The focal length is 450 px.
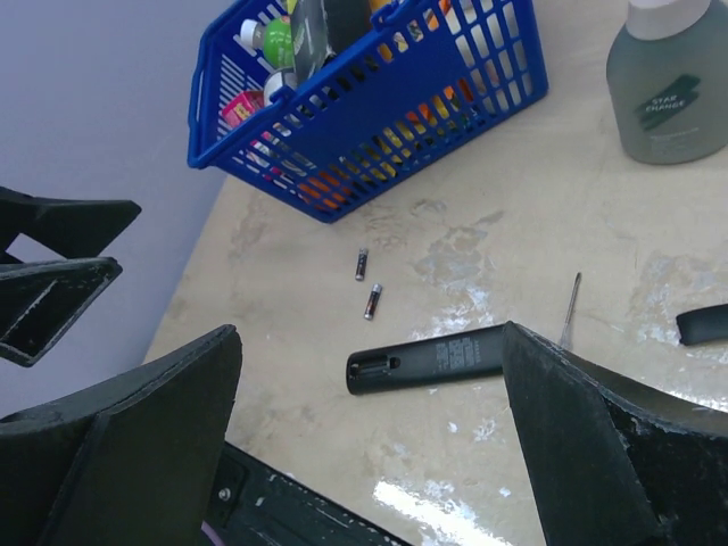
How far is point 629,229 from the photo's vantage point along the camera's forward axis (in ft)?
1.30

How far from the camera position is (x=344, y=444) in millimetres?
474

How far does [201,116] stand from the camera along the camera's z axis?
20.60 inches

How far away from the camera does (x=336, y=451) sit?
47.6 centimetres

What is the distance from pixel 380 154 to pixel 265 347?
0.963 feet

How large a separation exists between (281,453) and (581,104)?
511 mm

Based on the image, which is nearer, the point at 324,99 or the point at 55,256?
the point at 324,99

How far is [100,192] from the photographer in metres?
0.71

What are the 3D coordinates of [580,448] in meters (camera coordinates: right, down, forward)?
(0.043, 0.035, 0.092)

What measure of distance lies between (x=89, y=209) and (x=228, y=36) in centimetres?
39.1

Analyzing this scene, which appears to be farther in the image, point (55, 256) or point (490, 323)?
point (55, 256)

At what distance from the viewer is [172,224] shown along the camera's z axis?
0.81 metres

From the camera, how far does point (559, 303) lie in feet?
1.33

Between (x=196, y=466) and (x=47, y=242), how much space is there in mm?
332

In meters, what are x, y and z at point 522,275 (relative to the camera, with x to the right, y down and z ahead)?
(0.146, -0.004, 0.436)

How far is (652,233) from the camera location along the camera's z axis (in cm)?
38.3

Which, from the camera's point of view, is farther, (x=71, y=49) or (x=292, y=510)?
(x=71, y=49)

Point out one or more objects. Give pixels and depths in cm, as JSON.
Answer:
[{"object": "batteries", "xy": [372, 300], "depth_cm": 52.4}]
